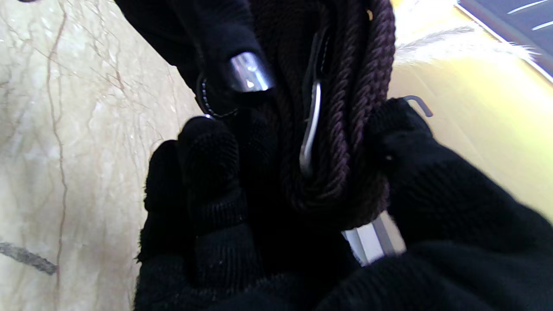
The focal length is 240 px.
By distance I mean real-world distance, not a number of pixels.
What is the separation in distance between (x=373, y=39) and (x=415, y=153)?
47 millimetres

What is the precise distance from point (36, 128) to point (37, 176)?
0.145 feet

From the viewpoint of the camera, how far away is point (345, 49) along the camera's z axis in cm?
9.1

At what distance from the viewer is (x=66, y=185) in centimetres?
21.4

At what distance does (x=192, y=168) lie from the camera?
0.074m

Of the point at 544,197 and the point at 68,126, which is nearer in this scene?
the point at 68,126

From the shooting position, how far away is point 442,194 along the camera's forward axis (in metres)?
0.061

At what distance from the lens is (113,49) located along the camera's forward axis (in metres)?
0.334

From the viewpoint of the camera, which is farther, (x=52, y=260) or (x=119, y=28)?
(x=119, y=28)

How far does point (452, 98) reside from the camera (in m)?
0.447

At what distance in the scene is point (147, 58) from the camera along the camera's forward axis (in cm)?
41.4

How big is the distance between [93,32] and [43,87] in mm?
131

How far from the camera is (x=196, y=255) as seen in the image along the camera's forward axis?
77 millimetres

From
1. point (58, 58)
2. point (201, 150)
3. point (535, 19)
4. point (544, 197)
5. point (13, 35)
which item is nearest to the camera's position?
point (201, 150)

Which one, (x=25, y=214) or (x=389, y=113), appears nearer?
(x=389, y=113)

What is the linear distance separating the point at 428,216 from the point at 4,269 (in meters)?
0.251

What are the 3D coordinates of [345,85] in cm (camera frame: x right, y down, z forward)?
(2.7, -2.7, 9.0)

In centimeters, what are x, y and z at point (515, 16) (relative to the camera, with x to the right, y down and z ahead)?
(50.8, -29.5, 48.7)

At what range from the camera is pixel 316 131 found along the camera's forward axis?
91mm

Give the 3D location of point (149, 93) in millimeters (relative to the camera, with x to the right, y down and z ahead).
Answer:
(-211, -102, 390)

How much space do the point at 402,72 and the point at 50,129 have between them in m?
0.598

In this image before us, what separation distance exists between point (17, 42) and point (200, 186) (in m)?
0.271

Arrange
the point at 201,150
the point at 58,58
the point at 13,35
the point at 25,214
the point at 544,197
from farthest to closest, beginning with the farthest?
the point at 544,197, the point at 58,58, the point at 13,35, the point at 25,214, the point at 201,150
